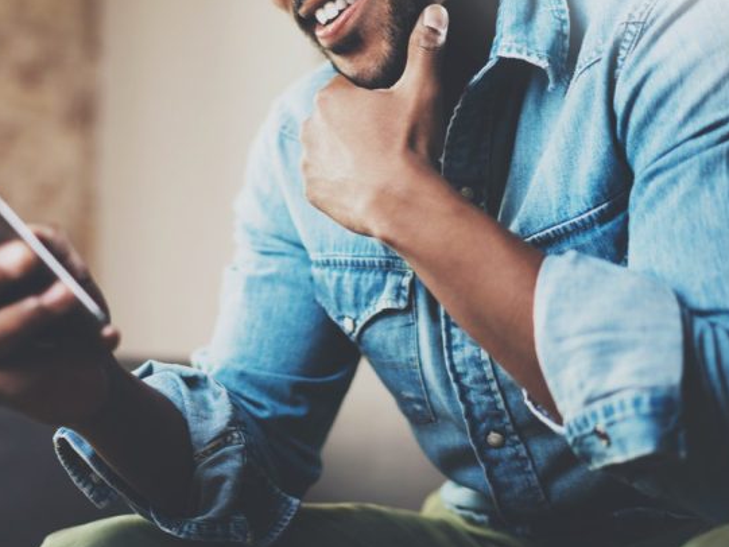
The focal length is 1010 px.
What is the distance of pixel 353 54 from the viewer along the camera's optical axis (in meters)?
0.97

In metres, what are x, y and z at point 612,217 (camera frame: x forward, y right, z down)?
(0.85, 0.21, -0.05)

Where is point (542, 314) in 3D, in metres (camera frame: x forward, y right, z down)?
(0.67, 0.12, 0.03)

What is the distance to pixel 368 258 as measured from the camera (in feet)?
3.21

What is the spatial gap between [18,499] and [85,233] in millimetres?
1768

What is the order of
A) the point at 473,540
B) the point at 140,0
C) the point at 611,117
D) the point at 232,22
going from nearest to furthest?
the point at 611,117, the point at 473,540, the point at 232,22, the point at 140,0

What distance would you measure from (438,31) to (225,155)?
1.50m

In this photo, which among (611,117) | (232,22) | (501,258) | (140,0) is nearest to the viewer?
(501,258)

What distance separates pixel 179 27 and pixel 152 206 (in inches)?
18.3

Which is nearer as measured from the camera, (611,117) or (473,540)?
(611,117)

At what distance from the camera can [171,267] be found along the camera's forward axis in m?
2.50

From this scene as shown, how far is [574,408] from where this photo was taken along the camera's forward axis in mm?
649

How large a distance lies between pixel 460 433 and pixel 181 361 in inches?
21.7

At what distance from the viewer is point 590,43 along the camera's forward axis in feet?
2.77

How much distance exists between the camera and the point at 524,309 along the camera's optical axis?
2.26 ft

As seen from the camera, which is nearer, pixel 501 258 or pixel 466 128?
pixel 501 258

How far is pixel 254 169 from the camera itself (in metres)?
1.12

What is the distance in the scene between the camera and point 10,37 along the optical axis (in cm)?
287

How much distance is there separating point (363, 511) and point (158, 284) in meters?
1.71

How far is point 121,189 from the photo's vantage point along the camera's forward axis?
9.21 ft

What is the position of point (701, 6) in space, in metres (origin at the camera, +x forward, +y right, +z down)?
(0.77, 0.26, -0.20)

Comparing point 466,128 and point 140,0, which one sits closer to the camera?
point 466,128

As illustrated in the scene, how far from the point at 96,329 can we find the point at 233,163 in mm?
1657
